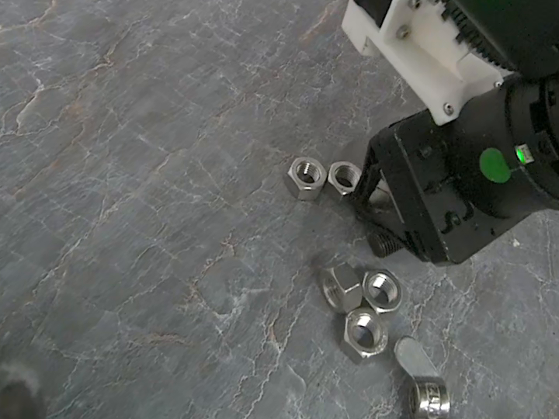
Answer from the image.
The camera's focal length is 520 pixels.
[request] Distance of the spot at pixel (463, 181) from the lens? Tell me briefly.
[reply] The camera is 230 mm from the spot at pixel (463, 181).
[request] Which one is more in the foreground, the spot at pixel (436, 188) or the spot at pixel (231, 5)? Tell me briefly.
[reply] Should be the spot at pixel (436, 188).
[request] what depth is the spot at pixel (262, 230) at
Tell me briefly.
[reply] It's about 317 mm away.
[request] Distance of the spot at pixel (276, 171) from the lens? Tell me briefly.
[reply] Somewhere near 340 mm.
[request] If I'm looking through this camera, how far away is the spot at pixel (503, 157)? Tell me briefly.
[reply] The spot at pixel (503, 157) sits about 204 mm away.
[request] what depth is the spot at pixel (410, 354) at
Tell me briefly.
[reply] 282 mm, roughly.
